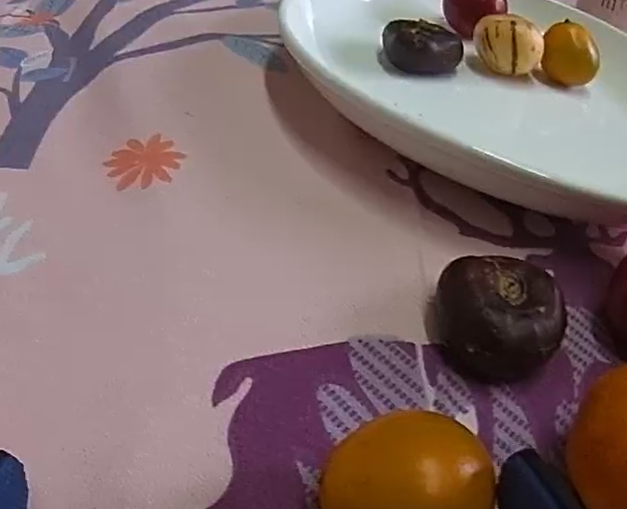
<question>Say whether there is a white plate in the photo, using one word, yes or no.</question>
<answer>Yes</answer>
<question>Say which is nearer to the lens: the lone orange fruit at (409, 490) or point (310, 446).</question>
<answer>Checking the lone orange fruit at (409, 490) against point (310, 446), the one with less depth is the lone orange fruit at (409, 490).</answer>
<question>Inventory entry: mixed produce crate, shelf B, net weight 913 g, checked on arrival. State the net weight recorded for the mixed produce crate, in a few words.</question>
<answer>913 g</answer>
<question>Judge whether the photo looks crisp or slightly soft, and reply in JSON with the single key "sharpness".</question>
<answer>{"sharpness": "slightly soft"}</answer>
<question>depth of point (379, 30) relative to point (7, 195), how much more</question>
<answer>Along the optical axis, point (379, 30) is offset behind point (7, 195) by 4.8in.</answer>
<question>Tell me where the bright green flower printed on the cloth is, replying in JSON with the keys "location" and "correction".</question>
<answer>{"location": "left side of the photo, on the pink part of the cloth", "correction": "the printed flower is orange-red, not bright green"}</answer>
